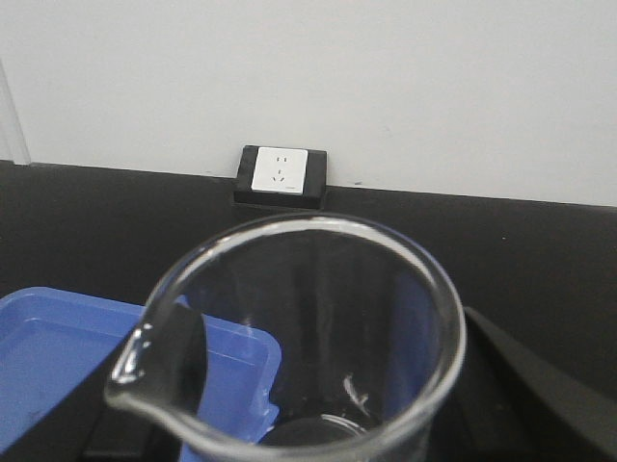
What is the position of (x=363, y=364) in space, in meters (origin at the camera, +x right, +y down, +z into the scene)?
(0.014, 0.038, 0.123)

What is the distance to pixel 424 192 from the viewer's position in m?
0.84

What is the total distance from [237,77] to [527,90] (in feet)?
1.50

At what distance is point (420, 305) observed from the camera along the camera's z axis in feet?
0.35

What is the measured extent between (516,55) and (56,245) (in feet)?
2.38

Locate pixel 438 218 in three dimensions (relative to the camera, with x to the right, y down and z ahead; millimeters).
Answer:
(209, 5, 767)

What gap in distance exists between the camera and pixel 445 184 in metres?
0.83

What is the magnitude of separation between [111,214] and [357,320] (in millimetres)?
713

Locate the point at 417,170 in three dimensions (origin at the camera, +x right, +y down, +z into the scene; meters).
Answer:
(0.191, -0.078, 0.828)

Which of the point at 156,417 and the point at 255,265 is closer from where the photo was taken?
the point at 156,417

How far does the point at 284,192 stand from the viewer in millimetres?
783

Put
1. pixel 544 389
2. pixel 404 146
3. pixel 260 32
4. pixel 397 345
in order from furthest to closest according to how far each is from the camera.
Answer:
pixel 404 146 > pixel 260 32 > pixel 397 345 > pixel 544 389

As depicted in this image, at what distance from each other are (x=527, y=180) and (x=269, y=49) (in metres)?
0.48

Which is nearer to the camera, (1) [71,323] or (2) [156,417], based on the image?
(2) [156,417]

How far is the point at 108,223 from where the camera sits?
733 millimetres

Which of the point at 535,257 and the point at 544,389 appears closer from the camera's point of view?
the point at 544,389

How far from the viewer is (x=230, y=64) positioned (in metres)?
0.78

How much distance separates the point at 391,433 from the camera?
0.254 feet

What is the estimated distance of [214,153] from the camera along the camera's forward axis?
86.3 cm

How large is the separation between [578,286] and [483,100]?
312 millimetres

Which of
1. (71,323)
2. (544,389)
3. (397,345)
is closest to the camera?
(544,389)

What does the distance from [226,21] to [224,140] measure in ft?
0.65

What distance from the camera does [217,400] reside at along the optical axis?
43.7 centimetres
